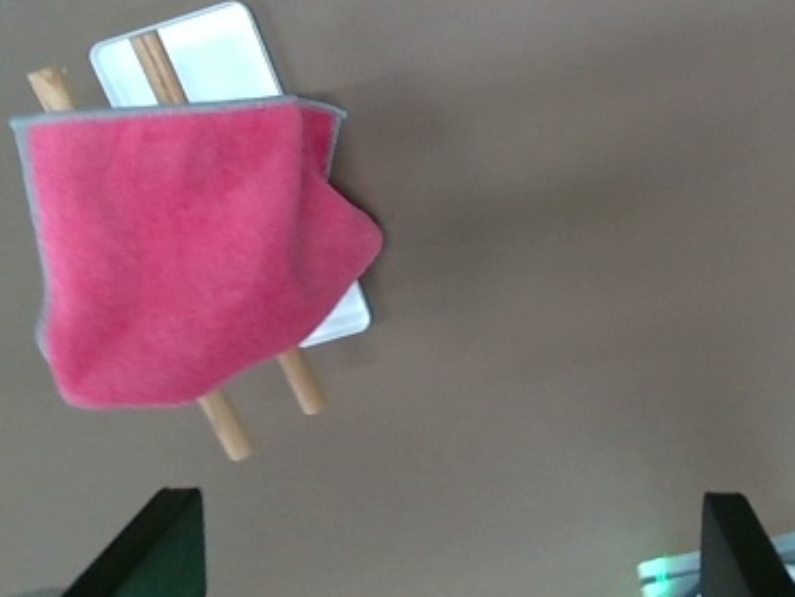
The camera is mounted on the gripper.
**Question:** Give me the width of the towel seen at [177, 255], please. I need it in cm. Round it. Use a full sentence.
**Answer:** The real-world width of the towel seen at [177, 255] is close to 15 centimeters.

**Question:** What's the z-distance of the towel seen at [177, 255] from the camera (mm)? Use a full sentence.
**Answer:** Looking through the camera, the towel seen at [177, 255] is about 443 millimeters away.

